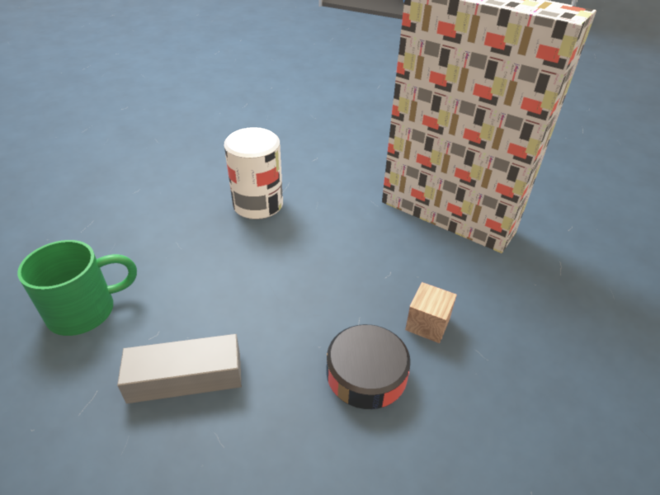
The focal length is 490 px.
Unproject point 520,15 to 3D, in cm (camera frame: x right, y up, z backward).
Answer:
(19.0, 23.2, -48.9)

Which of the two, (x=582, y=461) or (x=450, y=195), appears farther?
(x=450, y=195)

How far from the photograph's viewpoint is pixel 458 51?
54.6cm

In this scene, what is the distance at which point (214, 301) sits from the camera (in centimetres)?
59.0

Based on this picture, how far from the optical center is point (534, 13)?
1.590 feet

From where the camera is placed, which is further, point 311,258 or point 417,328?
point 311,258

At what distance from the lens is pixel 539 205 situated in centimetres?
74.5

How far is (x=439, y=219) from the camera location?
694mm

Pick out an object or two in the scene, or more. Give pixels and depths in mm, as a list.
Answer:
- box (478, 109): 570 mm
- can (367, 366): 485 mm
- block (180, 368): 480 mm

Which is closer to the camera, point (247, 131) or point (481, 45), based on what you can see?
point (481, 45)

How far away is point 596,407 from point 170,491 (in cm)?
41.7

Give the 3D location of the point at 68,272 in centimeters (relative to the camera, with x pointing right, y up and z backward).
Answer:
(-30.8, -3.0, -57.7)

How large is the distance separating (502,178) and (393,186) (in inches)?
6.37

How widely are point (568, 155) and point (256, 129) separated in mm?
546

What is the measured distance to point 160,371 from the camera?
18.76 inches

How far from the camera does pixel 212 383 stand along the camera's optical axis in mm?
490

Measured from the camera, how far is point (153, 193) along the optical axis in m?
0.75

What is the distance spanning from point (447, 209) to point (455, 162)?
75mm
